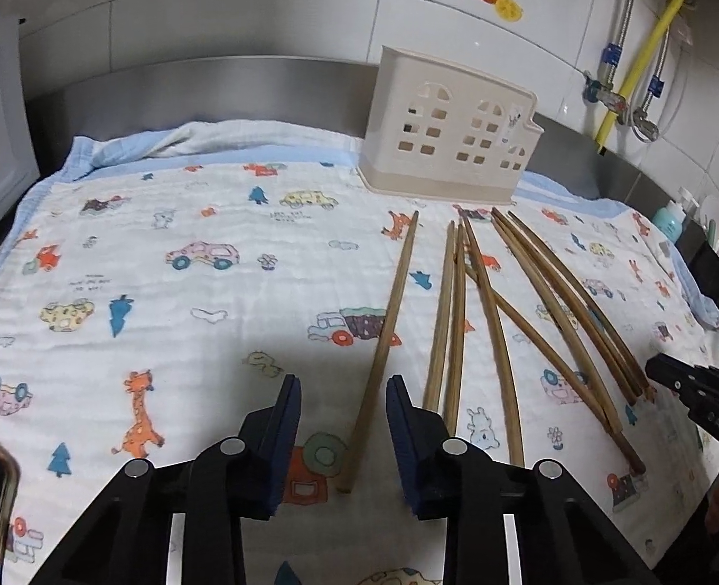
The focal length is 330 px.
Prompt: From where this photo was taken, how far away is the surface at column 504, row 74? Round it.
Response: Approximately 0.36 m

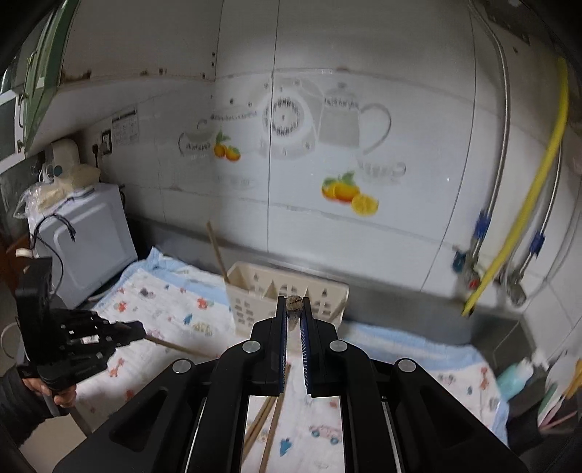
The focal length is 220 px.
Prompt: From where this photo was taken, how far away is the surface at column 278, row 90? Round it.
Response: Approximately 0.31 m

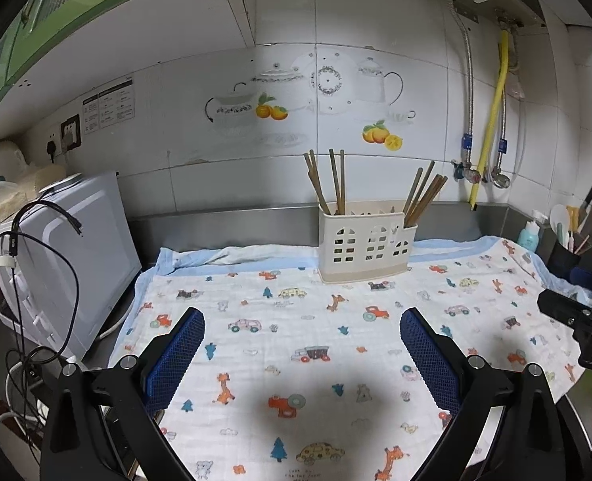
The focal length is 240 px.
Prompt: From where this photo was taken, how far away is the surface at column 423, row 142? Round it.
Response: Approximately 0.49 m

